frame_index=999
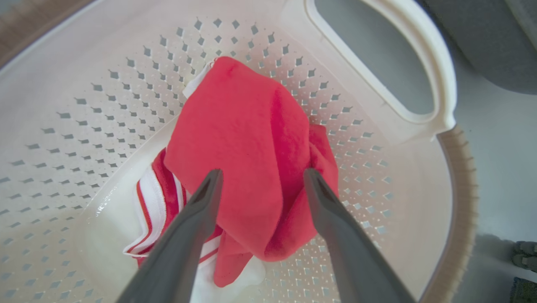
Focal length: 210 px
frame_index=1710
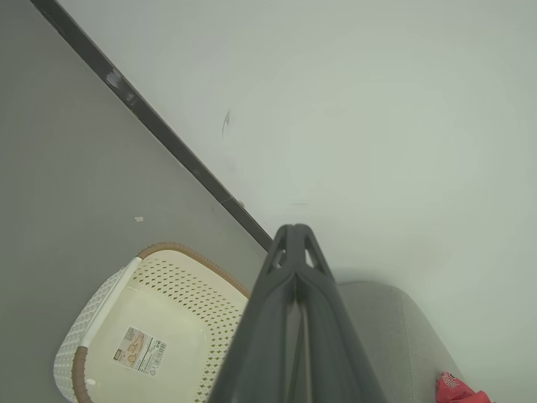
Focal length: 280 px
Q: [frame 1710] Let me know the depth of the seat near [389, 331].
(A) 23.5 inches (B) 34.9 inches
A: A
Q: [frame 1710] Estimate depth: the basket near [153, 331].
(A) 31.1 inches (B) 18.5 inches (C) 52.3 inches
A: B
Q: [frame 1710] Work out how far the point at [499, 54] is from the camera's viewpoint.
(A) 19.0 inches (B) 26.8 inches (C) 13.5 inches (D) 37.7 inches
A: C
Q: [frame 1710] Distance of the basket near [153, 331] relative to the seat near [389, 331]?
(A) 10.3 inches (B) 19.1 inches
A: B
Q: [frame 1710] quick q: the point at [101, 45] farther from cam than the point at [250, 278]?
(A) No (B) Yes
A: A
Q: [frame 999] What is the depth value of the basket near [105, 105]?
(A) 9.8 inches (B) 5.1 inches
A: B
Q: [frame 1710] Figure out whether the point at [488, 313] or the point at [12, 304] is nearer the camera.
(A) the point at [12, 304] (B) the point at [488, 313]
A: A
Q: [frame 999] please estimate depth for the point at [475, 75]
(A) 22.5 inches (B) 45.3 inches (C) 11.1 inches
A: C
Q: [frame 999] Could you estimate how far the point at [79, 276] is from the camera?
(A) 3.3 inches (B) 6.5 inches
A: B
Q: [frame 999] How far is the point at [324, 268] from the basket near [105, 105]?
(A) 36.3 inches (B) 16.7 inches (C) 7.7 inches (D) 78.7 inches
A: C
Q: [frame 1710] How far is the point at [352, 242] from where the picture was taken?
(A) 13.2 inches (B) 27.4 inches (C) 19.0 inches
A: B
